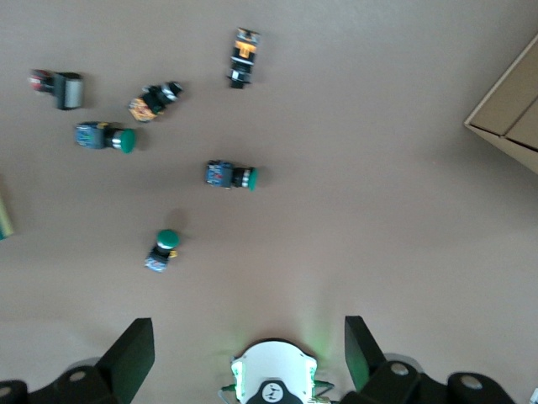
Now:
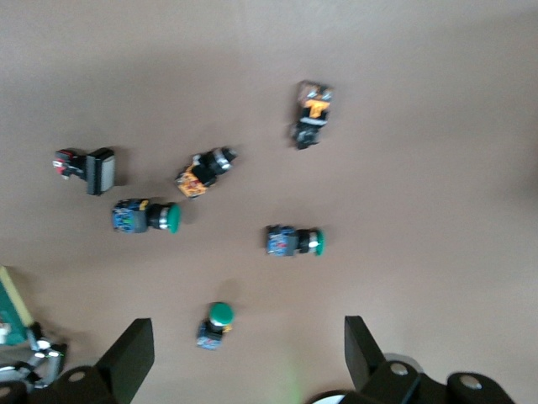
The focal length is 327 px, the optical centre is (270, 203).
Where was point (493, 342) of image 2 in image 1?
[425, 307]
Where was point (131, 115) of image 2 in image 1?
[96, 46]
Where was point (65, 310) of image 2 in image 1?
[36, 219]
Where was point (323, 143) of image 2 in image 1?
[257, 86]
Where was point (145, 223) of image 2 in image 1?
[102, 141]
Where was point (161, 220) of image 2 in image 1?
[115, 140]
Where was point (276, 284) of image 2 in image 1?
[218, 217]
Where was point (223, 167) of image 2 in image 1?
[168, 96]
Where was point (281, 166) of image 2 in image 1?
[221, 104]
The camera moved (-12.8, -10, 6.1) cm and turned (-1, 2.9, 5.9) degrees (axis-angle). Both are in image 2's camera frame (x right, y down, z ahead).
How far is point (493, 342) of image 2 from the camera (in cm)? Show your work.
In image 1: (425, 307)
Lens distortion: small
Corrected for the turn = (425, 307) rotated by (1, -2.9, -5.9) degrees = (414, 283)
Parallax in x = 414 - 493 = -79 px
Pixels from centre = 414 - 270 = 144 px
Depth = (focal length · move right - pixels from centre · move ahead) / parallax = (327 · (-12.8) - 144 · 6.1) / (-79) = (-4185.6 - 878.4) / (-79) = -5064 / (-79) = 64.1 cm
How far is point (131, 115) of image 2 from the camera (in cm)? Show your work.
In image 1: (96, 46)
Lens distortion: small
Corrected for the turn = (96, 46) rotated by (1, -2.9, -5.9) degrees = (56, 54)
Parallax in x = 56 - 131 = -75 px
Pixels from centre = 56 - 270 = -214 px
Depth = (focal length · move right - pixels from centre · move ahead) / parallax = (327 · (-12.8) - (-214) · 6.1) / (-75) = (-4185.6 - (-1305.4)) / (-75) = -2880.2 / (-75) = 38.4 cm
